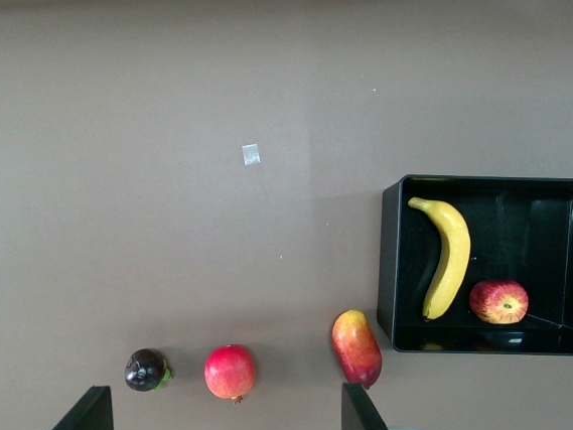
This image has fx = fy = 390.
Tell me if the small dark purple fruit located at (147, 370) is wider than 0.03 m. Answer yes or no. yes
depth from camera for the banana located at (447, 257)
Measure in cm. 58.7 cm
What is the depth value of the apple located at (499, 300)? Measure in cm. 56.2 cm
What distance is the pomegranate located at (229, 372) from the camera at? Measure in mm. 568 mm
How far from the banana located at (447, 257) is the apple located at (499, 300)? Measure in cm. 9.3 cm
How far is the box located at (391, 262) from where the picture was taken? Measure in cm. 55.1 cm
